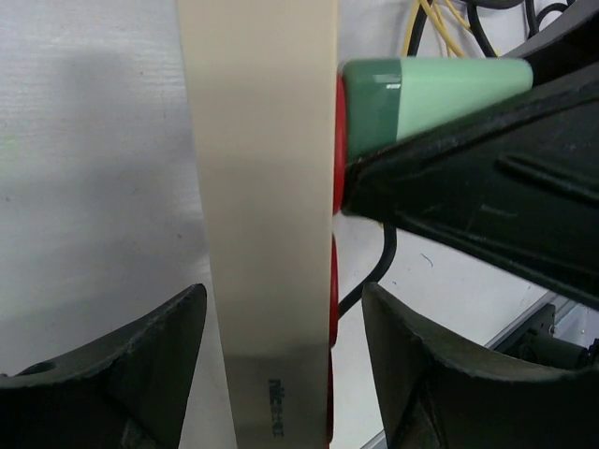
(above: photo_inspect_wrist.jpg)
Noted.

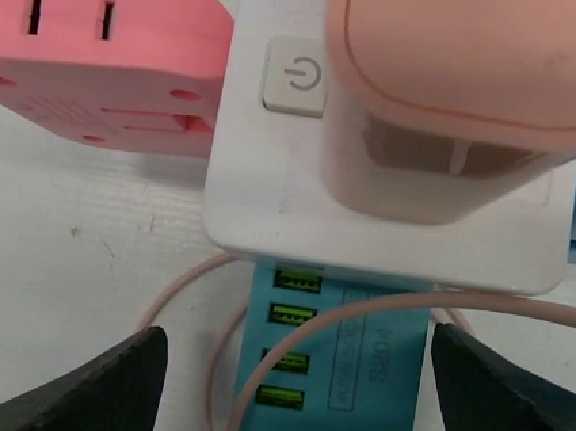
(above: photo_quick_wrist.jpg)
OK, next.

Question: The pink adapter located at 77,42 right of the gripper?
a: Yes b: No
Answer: b

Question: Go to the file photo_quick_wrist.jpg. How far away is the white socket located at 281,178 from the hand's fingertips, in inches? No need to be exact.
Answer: 3in

